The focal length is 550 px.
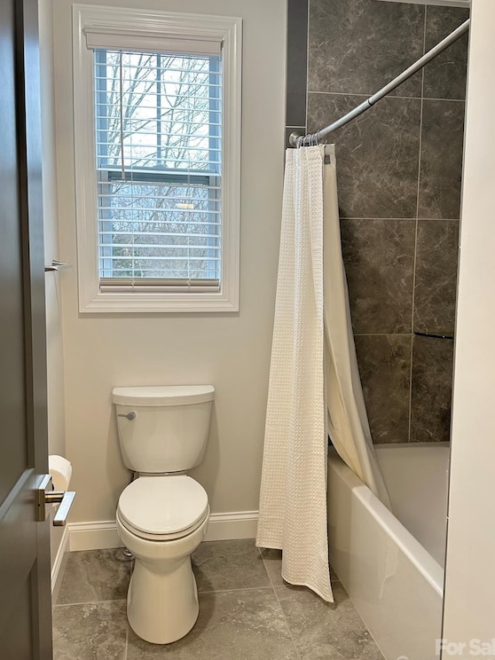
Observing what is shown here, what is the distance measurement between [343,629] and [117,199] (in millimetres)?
1921

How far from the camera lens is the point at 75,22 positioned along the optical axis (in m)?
2.19

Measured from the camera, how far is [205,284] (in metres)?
2.49

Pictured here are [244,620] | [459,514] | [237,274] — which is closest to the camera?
[459,514]

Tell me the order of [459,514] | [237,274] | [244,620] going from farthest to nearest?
[237,274]
[244,620]
[459,514]

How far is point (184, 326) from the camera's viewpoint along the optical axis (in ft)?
8.13

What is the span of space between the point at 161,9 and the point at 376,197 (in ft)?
4.03

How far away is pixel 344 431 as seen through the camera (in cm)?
225

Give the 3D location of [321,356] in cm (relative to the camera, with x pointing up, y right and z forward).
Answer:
(-10, 29, 216)

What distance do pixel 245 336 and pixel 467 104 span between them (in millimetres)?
1595

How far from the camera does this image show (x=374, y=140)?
96.4 inches

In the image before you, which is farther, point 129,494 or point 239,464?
point 239,464

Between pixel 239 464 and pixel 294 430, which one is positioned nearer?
pixel 294 430

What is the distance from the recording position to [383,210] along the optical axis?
2503mm

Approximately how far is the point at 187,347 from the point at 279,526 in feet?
2.90

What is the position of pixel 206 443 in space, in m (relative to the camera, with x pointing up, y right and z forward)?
(-0.52, -0.19, 2.50)

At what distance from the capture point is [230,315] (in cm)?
251

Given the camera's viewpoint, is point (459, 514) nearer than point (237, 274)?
Yes

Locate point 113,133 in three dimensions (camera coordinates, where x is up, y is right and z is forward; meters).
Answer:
(0.85, -0.58, 2.33)

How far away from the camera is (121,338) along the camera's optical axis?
244 centimetres

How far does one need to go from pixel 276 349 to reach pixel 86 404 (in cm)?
89

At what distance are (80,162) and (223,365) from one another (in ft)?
3.56

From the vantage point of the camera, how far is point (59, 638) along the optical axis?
193 cm
